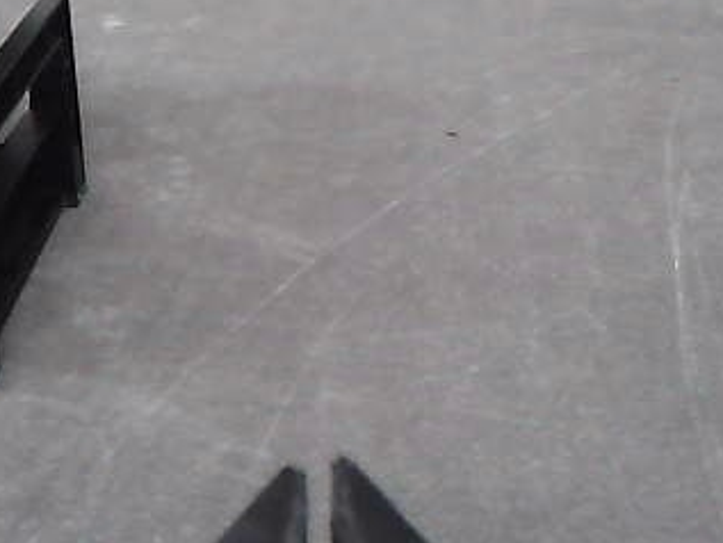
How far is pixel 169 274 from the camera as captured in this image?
350 millimetres

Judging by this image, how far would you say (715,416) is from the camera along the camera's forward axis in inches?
12.33

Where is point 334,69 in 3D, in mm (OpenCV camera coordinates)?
(-13, -98, 500)

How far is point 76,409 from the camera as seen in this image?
0.960 feet

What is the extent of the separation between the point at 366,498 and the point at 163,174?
30.8 cm

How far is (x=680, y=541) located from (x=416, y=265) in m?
0.135

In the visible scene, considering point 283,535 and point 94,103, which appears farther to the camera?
point 94,103

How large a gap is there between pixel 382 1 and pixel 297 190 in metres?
0.219

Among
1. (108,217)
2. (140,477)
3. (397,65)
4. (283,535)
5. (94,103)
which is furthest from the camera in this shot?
(397,65)

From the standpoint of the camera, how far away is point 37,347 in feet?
1.027

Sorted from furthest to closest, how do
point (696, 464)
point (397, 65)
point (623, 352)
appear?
point (397, 65) > point (623, 352) > point (696, 464)

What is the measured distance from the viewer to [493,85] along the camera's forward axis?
498 mm

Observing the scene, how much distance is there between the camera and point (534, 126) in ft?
1.527

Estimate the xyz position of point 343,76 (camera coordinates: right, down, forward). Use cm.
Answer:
(-0.9, -9.4, 49.5)

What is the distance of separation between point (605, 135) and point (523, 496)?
227mm

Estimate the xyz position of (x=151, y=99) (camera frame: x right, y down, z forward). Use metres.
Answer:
(-0.094, -0.078, 0.458)

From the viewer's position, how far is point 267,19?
1.792 ft

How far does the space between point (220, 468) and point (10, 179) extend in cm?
11.4

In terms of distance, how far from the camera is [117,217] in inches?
14.85

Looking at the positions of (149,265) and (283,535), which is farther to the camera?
(149,265)

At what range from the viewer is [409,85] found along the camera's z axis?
49.1 centimetres

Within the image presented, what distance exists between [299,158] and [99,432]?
0.568 ft
